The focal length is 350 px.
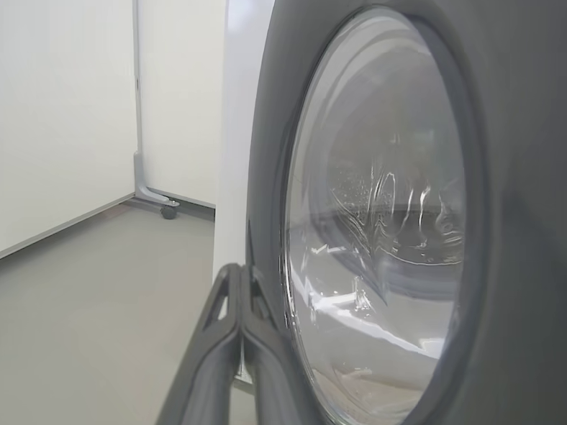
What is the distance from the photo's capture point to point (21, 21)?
0.78m

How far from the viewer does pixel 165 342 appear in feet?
2.36

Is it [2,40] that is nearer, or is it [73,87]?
[2,40]

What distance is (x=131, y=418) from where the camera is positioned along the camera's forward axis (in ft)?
1.79

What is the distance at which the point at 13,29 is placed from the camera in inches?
30.30

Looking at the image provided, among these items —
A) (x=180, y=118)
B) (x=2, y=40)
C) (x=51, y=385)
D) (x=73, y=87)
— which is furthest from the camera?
(x=180, y=118)

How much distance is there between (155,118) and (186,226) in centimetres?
40.1

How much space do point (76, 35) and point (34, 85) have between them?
202 millimetres

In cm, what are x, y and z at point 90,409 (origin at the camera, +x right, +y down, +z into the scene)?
(-32.7, 33.7, 54.0)

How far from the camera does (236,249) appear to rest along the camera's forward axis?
0.54 meters

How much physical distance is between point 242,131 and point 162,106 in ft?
2.83

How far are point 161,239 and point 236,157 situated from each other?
2.439 feet

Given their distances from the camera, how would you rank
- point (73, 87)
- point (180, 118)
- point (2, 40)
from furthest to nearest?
point (180, 118) → point (73, 87) → point (2, 40)

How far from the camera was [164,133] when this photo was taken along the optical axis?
1235 millimetres

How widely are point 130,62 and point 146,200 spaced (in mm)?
489

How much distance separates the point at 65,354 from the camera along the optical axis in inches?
24.97

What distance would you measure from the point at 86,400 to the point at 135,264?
0.46 metres

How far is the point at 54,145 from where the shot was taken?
3.086 feet

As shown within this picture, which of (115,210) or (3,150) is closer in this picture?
(3,150)

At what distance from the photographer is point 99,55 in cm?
103.5

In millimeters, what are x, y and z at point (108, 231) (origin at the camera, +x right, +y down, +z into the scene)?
(-585, 62, 1117)

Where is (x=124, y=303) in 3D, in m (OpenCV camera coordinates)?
(-0.386, 0.223, 0.807)

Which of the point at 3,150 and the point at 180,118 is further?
the point at 180,118
